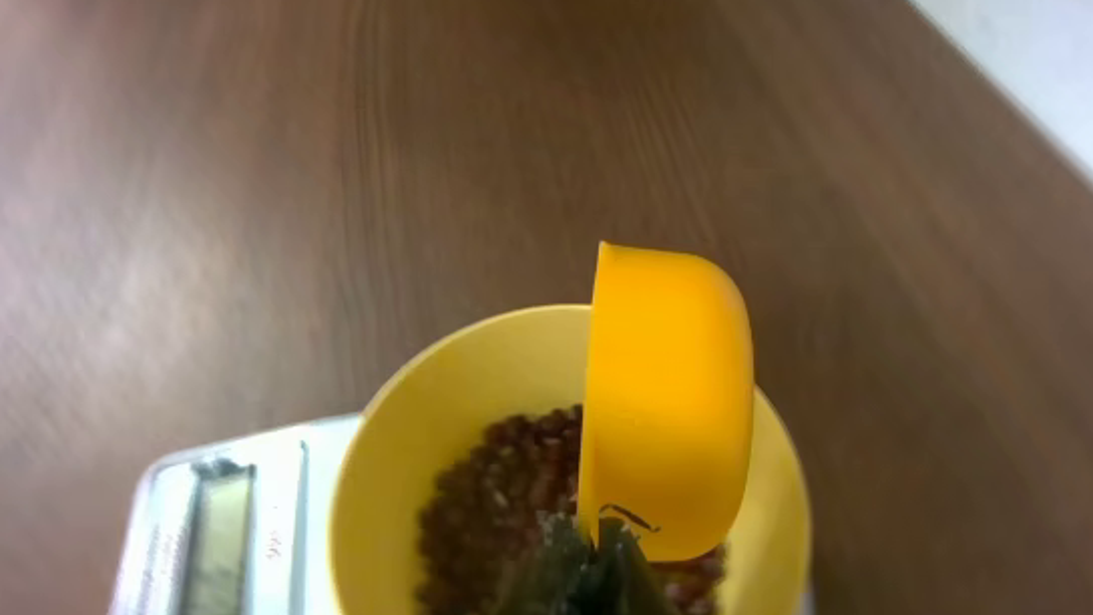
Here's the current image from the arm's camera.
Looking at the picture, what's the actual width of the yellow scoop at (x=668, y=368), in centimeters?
Around 2.9 cm, I'd say.
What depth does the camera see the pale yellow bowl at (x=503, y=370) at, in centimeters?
Close to 20.8 cm.
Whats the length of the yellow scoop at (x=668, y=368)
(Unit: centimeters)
5.6 cm or so.
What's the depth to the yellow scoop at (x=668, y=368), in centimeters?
Looks like 10.9 cm.
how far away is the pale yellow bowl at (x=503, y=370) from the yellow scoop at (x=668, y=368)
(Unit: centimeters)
Approximately 10.8 cm.
